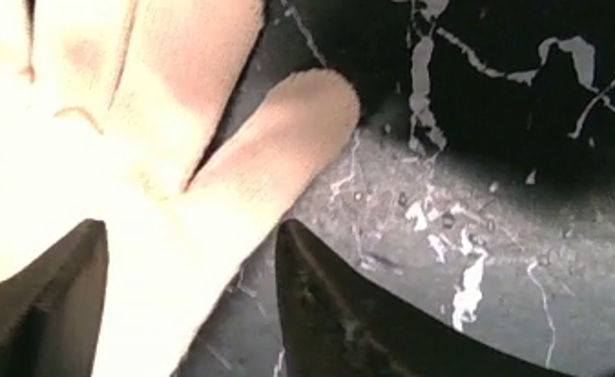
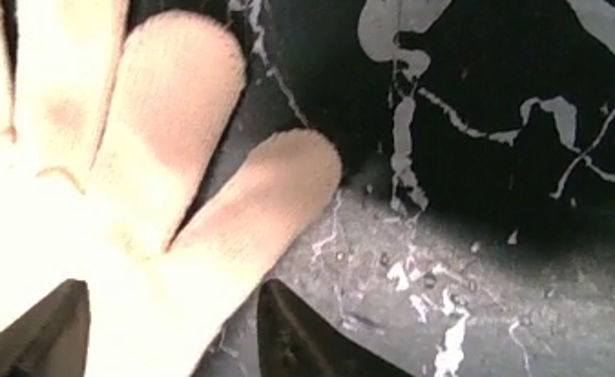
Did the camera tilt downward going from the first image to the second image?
no

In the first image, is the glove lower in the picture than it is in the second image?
no

